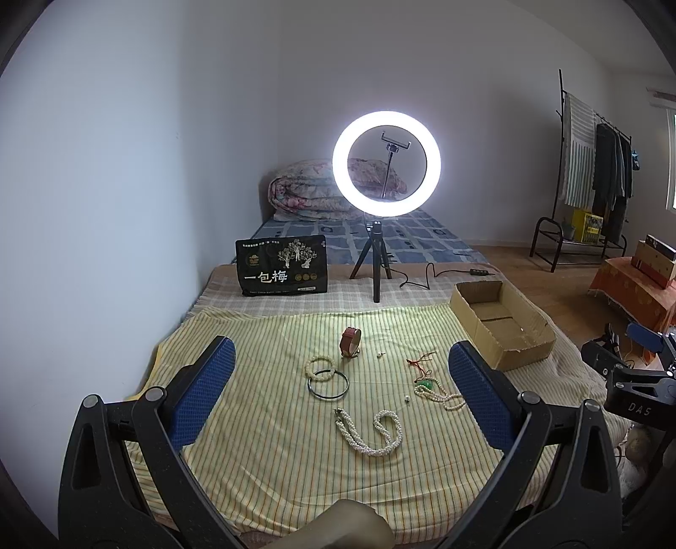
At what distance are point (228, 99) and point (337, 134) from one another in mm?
1039

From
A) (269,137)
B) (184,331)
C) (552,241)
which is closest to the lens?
(184,331)

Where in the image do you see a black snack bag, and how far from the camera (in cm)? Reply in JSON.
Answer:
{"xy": [282, 265], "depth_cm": 65.8}

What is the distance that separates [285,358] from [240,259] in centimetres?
29.8

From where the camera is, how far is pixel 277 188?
1282 millimetres

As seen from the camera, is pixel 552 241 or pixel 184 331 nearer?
pixel 184 331

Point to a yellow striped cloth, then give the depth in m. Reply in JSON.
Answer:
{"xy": [261, 464], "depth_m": 0.267}

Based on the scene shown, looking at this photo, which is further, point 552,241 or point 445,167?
point 552,241

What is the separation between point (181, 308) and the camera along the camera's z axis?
557 millimetres

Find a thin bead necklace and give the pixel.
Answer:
[439, 397]

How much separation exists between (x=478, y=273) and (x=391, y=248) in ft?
1.239

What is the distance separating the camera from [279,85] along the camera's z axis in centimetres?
146.4

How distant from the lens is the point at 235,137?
880 mm

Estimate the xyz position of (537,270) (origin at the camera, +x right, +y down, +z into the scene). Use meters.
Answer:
(1.509, 0.033, 1.556)

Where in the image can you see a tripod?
(387, 164)

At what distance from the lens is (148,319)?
0.416 m

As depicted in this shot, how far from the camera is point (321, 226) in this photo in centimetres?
129.7

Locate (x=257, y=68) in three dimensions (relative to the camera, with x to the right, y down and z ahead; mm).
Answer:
(-411, -996, 983)

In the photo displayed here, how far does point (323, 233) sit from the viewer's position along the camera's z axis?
1.199 metres

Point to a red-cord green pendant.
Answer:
(423, 382)

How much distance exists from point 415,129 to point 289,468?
26.85 inches

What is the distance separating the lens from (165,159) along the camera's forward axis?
45.6 cm

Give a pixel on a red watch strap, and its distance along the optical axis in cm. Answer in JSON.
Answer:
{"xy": [350, 342], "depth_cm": 45.4}
